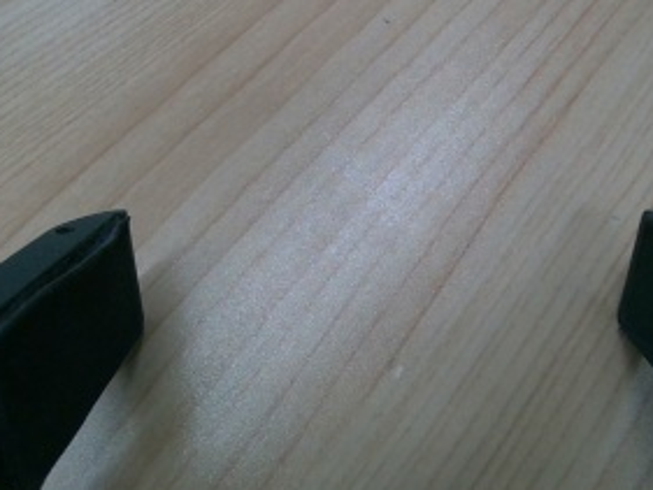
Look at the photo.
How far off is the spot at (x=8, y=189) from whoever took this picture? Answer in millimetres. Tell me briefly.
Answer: 112 millimeters from the camera.
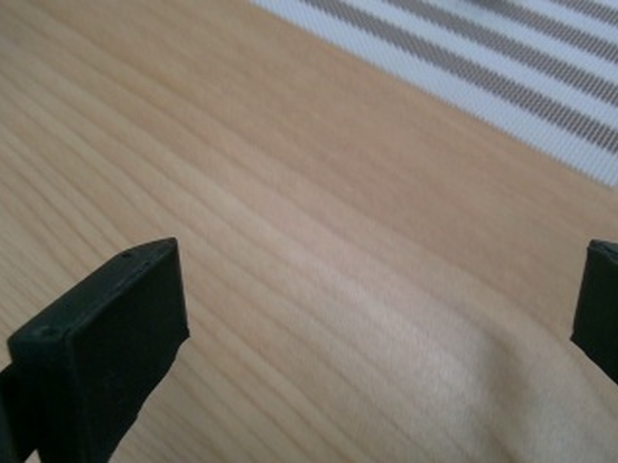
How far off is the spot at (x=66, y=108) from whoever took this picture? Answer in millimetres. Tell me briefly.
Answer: 181 millimeters from the camera.
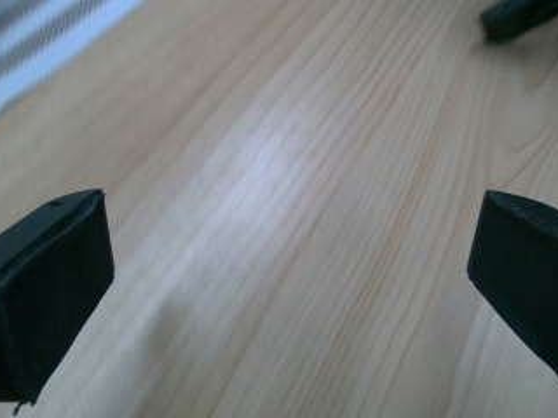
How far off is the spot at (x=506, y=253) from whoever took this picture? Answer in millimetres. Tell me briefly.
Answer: 82 millimeters from the camera.
